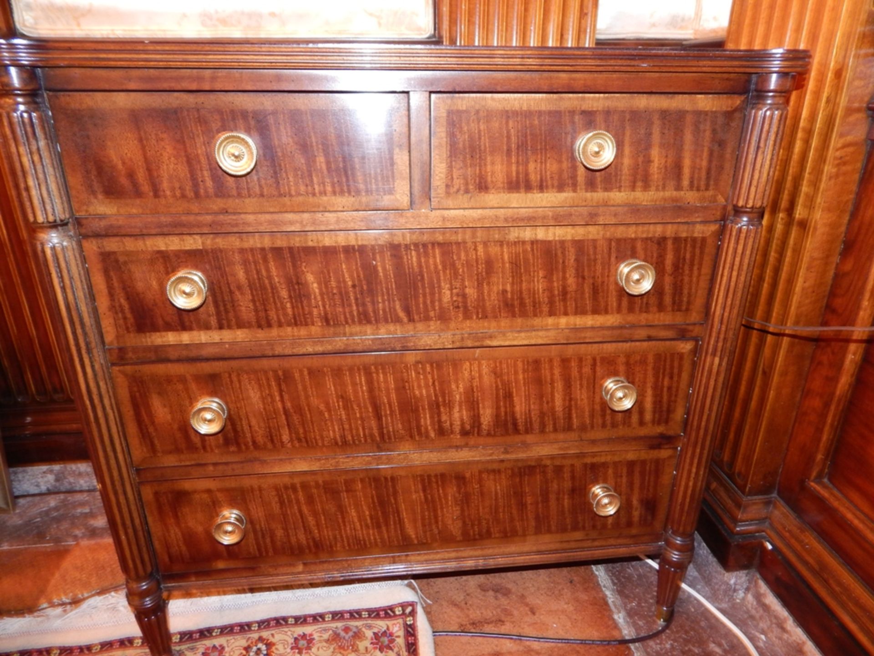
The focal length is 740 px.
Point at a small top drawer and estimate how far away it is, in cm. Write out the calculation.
Pixel: (195, 151)
Opposite edges: (61, 151), (407, 153)
Size in pixels = √((407 - 61)² + (153 - 151)²) = 346 px
True size ≈ 40.4 cm
Distance from the camera = focal length · true size / size in pixels = 740 · 40.4 / 346 = 86.4 cm
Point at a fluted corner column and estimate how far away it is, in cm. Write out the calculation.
Pixel: (722, 323)
Opposite edges: (661, 616), (774, 74)
Size in pixels = √((774 - 661)² + (616 - 74)²) = 554 px
True size ≈ 73.3 cm
Distance from the camera = focal length · true size / size in pixels = 740 · 73.3 / 554 = 97.9 cm
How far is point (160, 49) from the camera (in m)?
0.81
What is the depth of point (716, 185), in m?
0.94
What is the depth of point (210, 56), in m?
0.81
